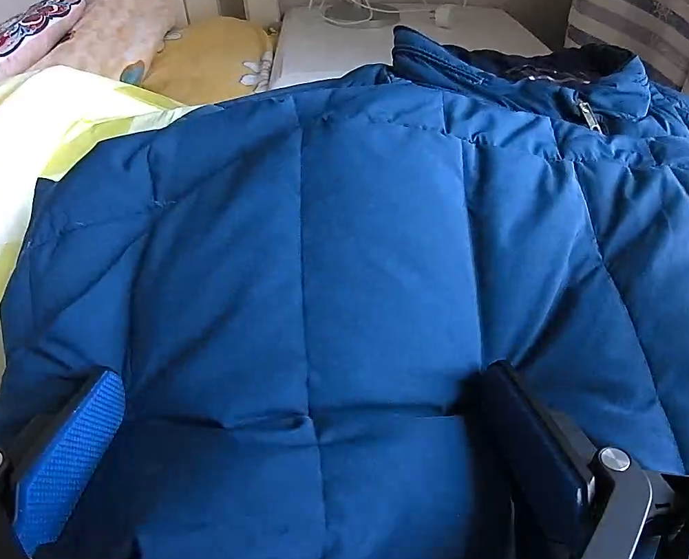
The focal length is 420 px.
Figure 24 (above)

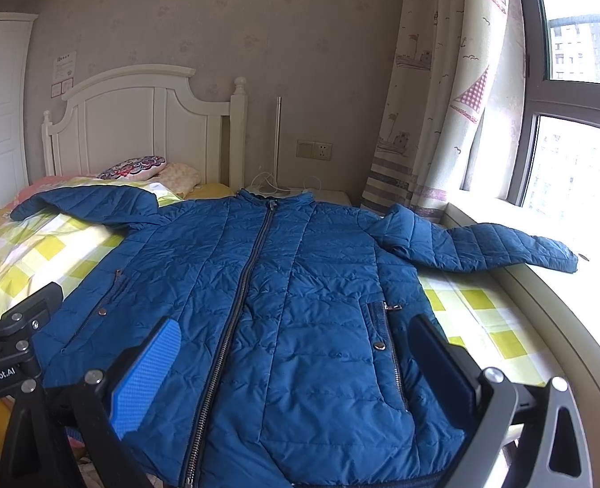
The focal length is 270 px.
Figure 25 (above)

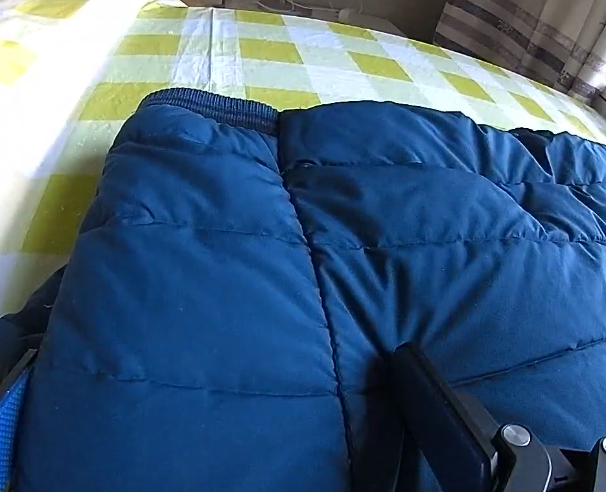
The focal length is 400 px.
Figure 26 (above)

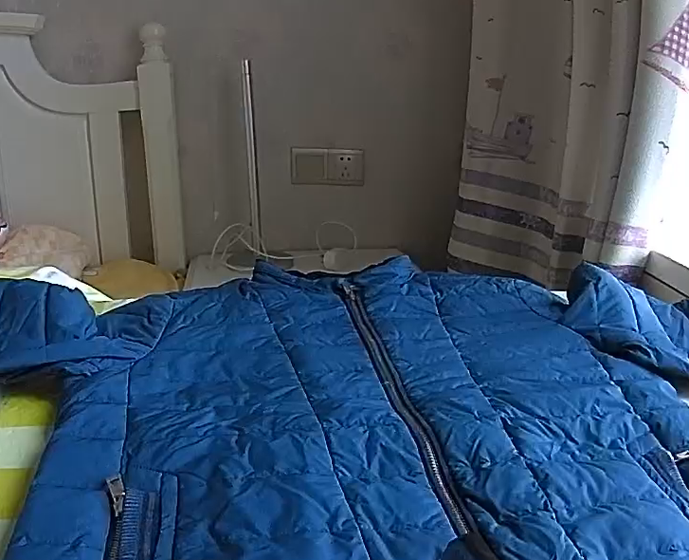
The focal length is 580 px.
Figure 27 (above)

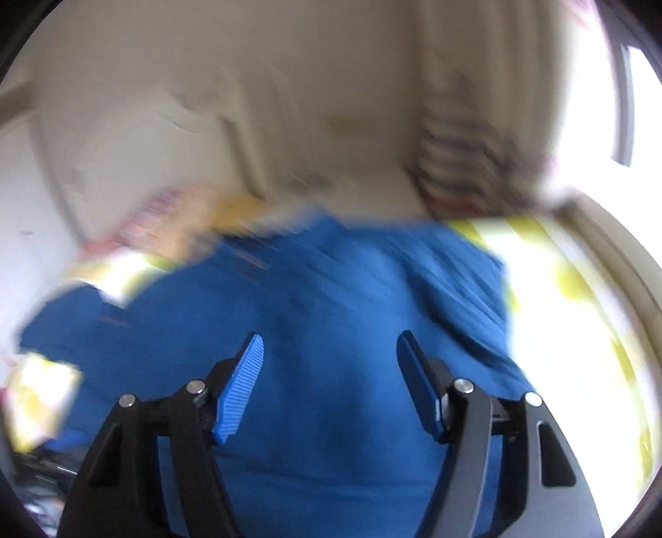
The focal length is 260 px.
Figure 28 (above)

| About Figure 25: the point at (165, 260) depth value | 41.5 centimetres. |
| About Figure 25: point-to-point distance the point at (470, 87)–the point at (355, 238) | 49.0 centimetres. |
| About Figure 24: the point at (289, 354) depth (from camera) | 9.6 centimetres. |
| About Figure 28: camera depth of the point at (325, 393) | 17.6 centimetres. |
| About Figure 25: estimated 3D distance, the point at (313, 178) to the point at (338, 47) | 69.7 centimetres. |
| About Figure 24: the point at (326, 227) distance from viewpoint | 10.9 centimetres. |
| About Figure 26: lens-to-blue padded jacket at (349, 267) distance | 12.9 centimetres. |
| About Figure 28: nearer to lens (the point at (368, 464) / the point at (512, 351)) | The point at (368, 464). |
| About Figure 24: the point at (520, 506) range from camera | 8.4 centimetres. |
